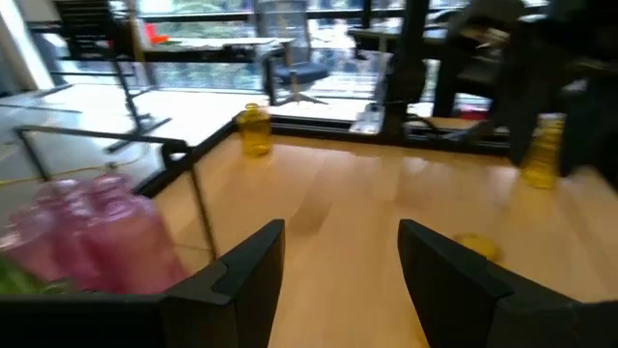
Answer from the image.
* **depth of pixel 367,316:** 0.32 meters
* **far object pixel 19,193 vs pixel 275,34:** pixel 275,34
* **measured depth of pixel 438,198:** 0.49 meters
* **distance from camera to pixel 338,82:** 3.34 meters
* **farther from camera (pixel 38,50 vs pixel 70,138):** pixel 38,50
